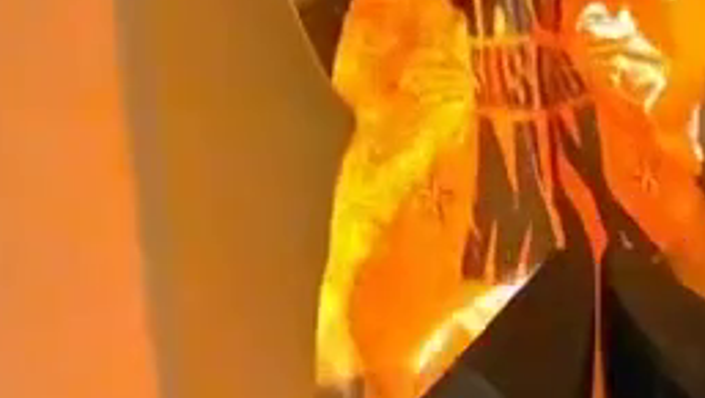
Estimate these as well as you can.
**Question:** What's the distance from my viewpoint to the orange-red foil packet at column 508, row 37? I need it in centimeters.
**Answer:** It's 10.3 centimeters away.

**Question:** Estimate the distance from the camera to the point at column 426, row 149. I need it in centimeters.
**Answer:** Roughly 10.8 centimeters from the viewpoint.

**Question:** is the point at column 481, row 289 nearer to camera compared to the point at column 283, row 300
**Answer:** Yes.

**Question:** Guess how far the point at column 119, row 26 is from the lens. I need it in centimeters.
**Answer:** I'd estimate 13.9 centimeters.

